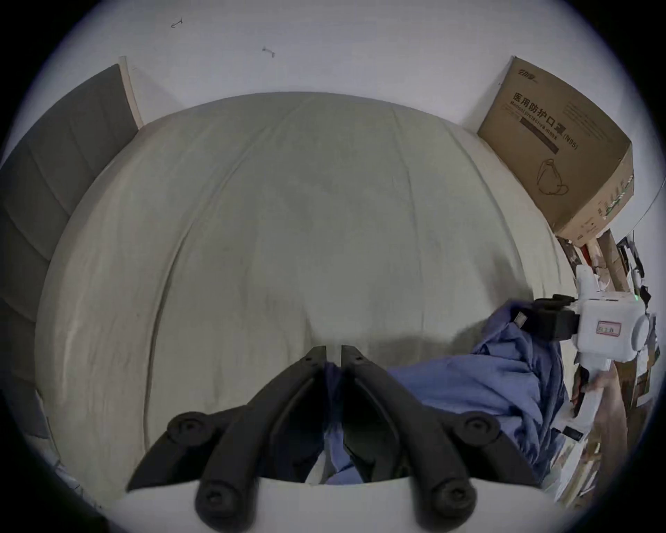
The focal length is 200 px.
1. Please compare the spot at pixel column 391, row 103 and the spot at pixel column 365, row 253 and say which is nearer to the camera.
spot at pixel column 365, row 253
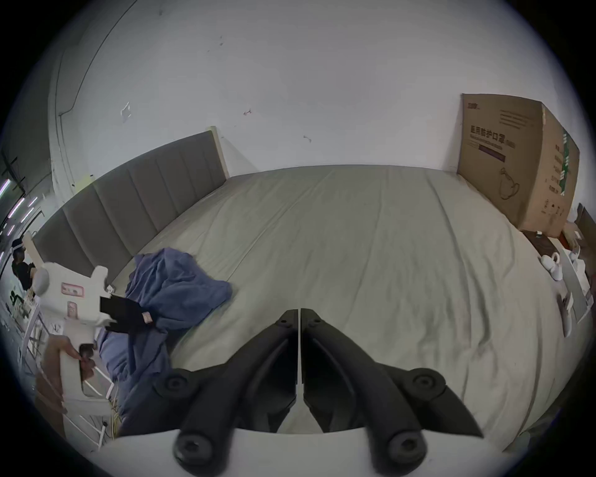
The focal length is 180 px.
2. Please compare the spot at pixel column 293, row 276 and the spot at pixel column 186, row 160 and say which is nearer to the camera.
spot at pixel column 293, row 276
